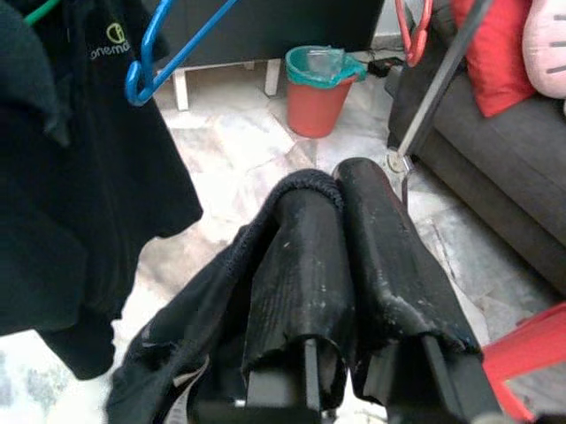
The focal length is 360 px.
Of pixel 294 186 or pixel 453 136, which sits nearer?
pixel 294 186

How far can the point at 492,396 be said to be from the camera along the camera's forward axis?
6.6cm

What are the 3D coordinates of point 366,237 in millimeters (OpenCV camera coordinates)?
(15, 5, 65)

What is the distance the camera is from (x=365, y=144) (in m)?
1.406

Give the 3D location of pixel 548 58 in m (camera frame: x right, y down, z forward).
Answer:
(0.604, -0.339, 0.814)

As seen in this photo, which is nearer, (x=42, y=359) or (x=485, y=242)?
(x=42, y=359)

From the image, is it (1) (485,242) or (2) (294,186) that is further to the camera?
(1) (485,242)

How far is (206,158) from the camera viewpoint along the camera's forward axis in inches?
48.48

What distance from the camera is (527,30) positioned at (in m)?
0.841

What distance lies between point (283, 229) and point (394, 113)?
52.83 inches

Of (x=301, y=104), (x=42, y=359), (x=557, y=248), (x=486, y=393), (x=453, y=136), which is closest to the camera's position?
(x=486, y=393)

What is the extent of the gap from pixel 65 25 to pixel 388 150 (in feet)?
4.025

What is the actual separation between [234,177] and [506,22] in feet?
2.780

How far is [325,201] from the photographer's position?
0.244 feet

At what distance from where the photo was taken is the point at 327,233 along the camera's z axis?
0.065 m

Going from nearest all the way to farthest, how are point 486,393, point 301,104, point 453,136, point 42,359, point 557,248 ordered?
point 486,393 < point 42,359 < point 557,248 < point 453,136 < point 301,104

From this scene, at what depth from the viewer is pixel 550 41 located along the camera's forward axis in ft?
2.643

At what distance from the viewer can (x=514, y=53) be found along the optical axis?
0.875m

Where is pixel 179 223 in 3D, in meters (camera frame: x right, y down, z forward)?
(-0.187, 0.030, 0.645)

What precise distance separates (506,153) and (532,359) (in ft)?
1.689

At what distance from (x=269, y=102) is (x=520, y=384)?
125.6 cm

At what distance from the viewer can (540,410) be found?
817 millimetres

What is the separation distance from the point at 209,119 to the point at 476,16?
3.232 feet
